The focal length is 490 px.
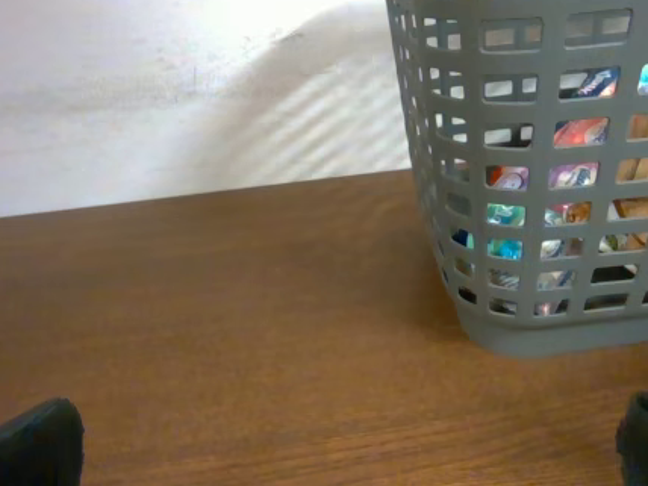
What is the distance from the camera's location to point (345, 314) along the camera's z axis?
39.1 cm

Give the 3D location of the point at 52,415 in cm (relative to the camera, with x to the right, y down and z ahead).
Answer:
(-4.8, 3.1, 9.1)

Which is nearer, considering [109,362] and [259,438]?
[259,438]

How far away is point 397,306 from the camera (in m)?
0.39

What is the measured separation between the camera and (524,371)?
0.31m

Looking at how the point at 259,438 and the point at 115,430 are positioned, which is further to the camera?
the point at 115,430

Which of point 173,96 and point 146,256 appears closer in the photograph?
point 146,256

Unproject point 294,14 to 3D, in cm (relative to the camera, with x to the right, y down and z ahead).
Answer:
(-3.0, -24.6, 53.6)

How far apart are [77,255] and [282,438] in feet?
1.15

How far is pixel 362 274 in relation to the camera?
0.43 meters

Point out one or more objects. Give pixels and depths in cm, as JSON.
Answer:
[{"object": "pale wall", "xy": [115, 100], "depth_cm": 58.5}, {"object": "container", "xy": [600, 324], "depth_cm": 30.3}]

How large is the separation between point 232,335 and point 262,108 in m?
0.30

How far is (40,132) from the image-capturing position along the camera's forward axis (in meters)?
0.60

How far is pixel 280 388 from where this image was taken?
1.098 feet

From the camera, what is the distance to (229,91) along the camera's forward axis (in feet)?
1.90

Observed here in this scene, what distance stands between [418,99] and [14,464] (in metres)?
0.25

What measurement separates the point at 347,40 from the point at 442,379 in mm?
393

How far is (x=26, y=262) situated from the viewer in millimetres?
543
